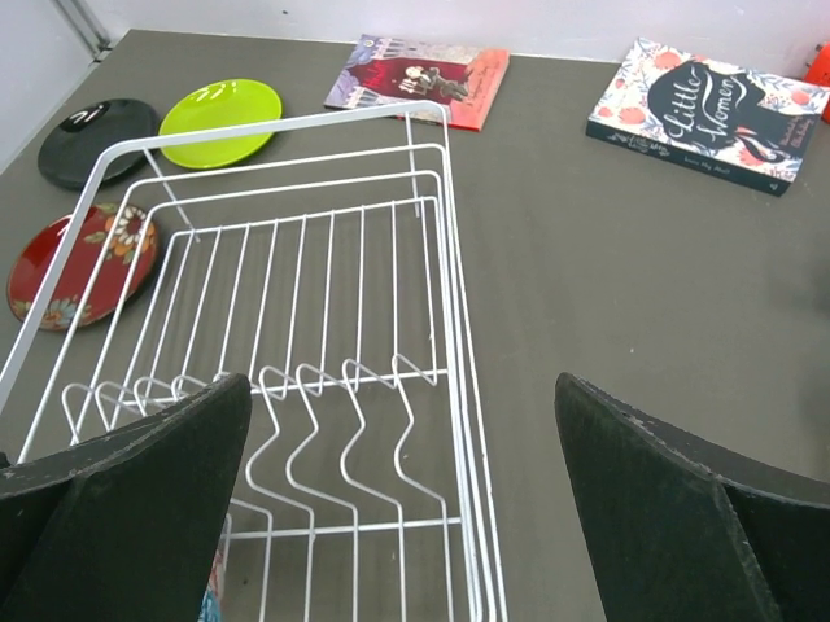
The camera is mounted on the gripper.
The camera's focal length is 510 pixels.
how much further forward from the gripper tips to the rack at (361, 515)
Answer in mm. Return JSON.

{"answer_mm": 49}

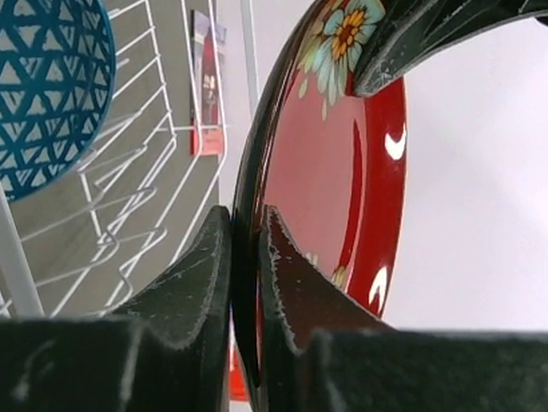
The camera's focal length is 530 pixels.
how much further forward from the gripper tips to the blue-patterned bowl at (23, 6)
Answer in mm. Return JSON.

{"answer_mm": 105}

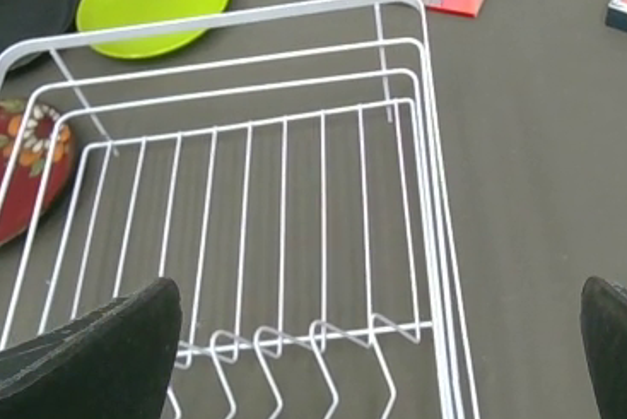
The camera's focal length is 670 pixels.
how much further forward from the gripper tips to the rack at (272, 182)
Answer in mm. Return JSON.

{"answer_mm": 273}

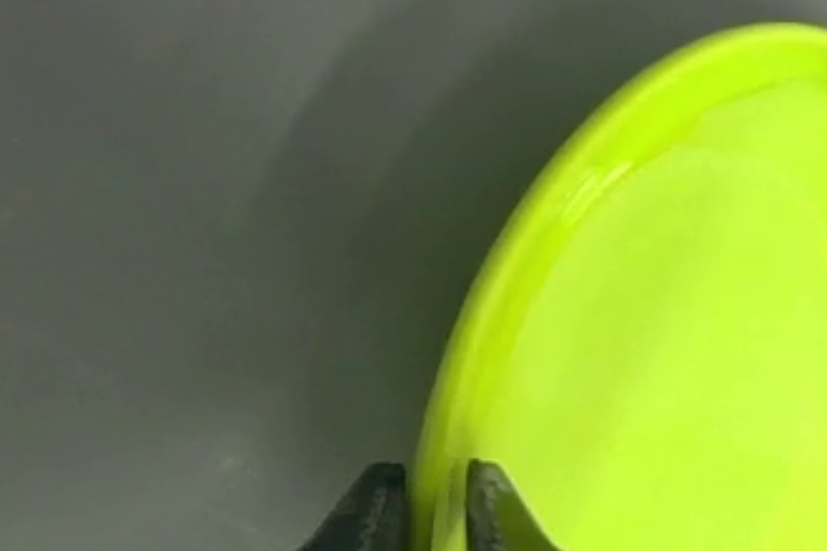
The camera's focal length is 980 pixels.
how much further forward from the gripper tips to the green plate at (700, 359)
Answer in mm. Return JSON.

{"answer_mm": 42}

